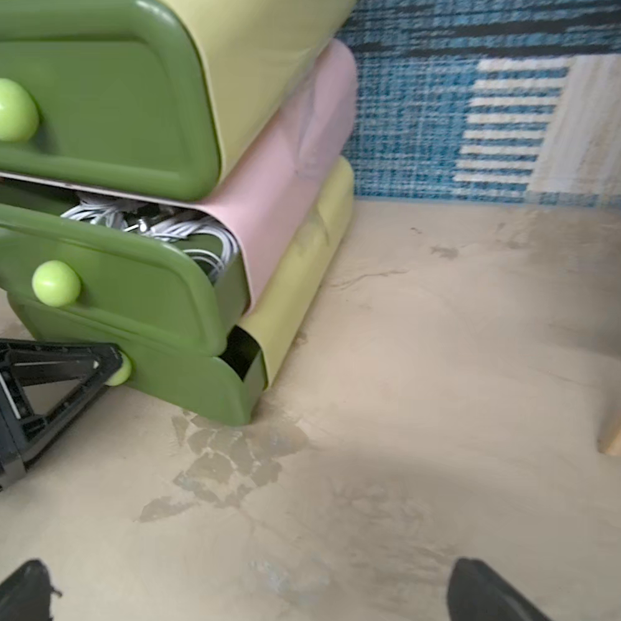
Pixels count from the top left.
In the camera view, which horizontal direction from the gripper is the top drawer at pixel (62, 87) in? Left
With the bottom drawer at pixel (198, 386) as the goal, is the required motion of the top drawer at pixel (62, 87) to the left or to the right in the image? Right
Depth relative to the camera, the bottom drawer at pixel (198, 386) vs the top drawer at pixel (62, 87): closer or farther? Farther
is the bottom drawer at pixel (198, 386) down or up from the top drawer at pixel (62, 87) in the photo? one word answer Down
